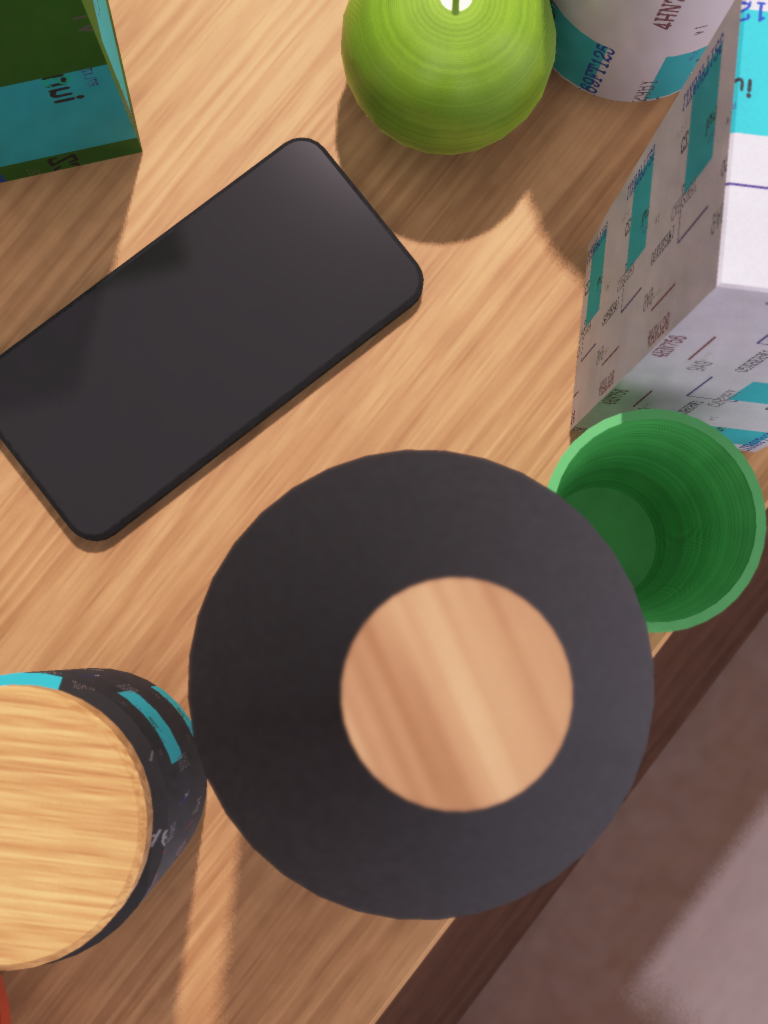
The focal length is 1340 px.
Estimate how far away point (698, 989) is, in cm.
85.0
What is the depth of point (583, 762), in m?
0.221
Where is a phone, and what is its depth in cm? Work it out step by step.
Location: (201, 338)
Edges: (25, 469), (369, 205)
Size in pixels = √((369 − 25)² + (469 − 205)²) = 434 px
Real size ≈ 15.8 cm
Depth = focal length × real size / size in pixels = 1340 × 15.8 / 434 = 48.8 cm
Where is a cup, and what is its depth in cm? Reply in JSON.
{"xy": [669, 510], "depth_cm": 46.7}
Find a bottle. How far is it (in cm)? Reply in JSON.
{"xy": [421, 684], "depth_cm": 17.3}
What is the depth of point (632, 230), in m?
0.412
